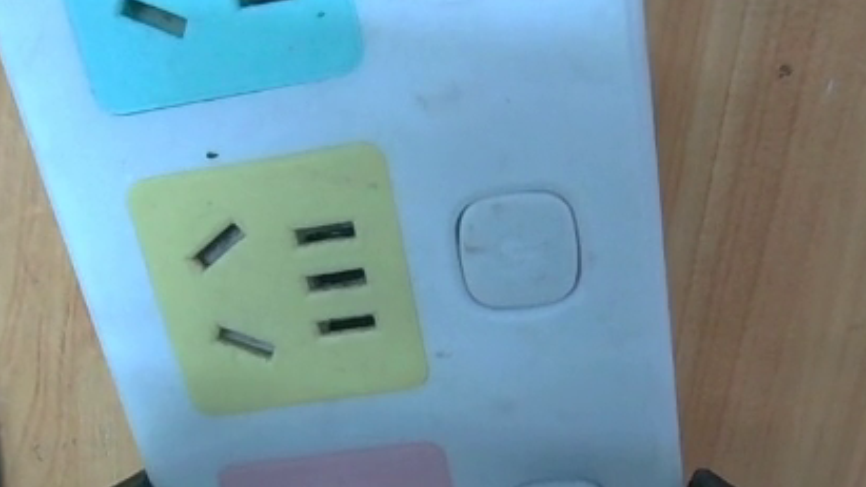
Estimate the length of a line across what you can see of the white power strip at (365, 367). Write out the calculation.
Real span ≈ 7.0 cm
Endpoints: (119, 389), (669, 342)
Span in the image = sqrt((669 - 119)^2 + (389 - 342)^2) = 552 px
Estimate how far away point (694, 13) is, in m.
0.13
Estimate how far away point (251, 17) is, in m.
0.10
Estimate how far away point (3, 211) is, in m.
0.15
